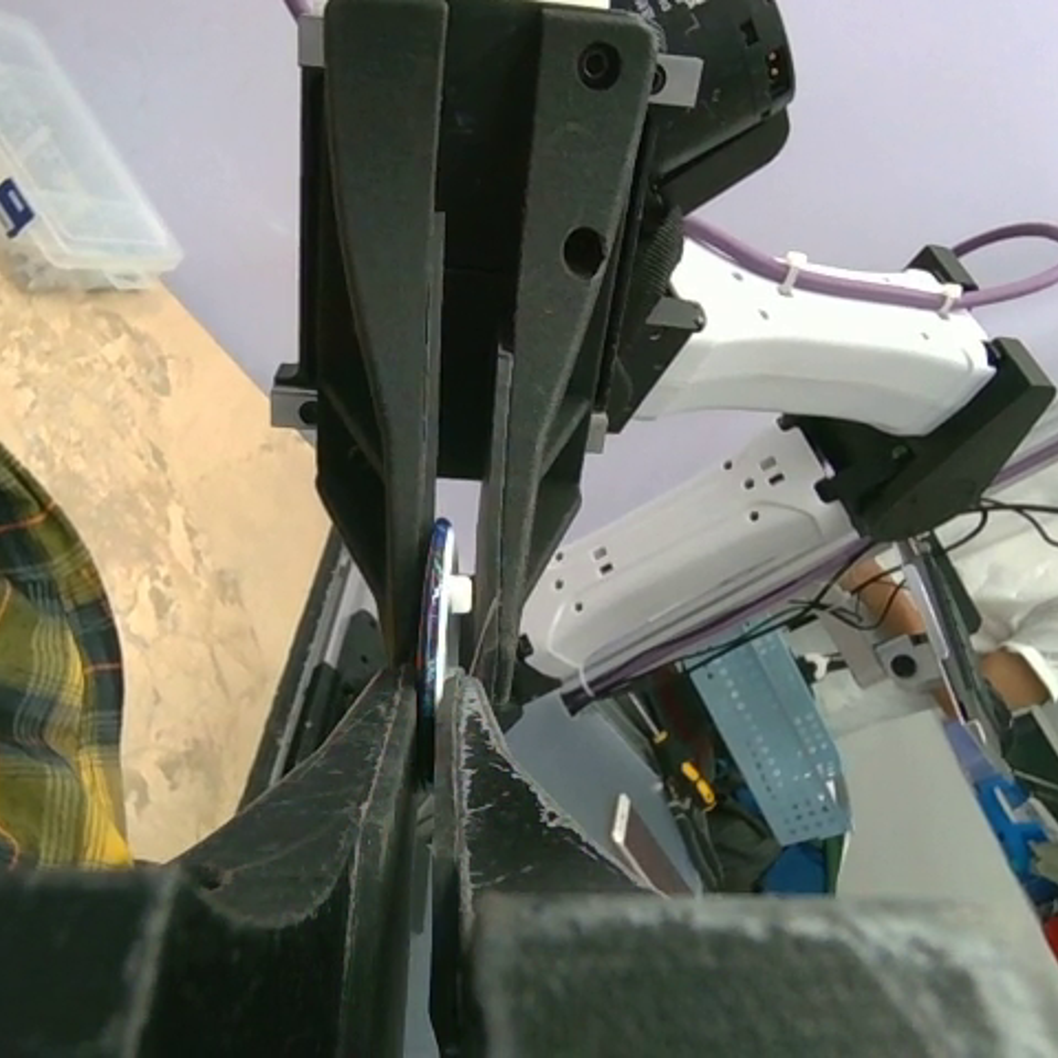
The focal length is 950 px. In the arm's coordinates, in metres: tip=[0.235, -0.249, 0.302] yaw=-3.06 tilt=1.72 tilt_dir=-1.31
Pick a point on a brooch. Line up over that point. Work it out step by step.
Brooch: pixel (437, 607)
Going straight down, the gripper lands: left of the picture
Error right in the picture ≈ -0.004 m
Error up in the picture ≈ 0.012 m
Picture right, in the arm's axes = (cos(yaw), sin(yaw)) = (cos(-3.06), sin(-3.06)) = (-0.997, -0.082)
Picture up, in the arm's axes = (-sin(yaw), cos(yaw)) = (0.082, -0.997)
Move = error right × picture right + error up × picture up = -0.004 × (-0.997, -0.082) + 0.012 × (0.082, -0.997) = (0.005, -0.012) m
Target = tip + move = (0.235, -0.249) + (0.005, -0.012) = (0.240, -0.261) m
Length of the move = √(0.005² + (-0.012)²) = 0.013 m
Lined up before the move (within 0.02 m)? 0.013 < 0.02, so yes
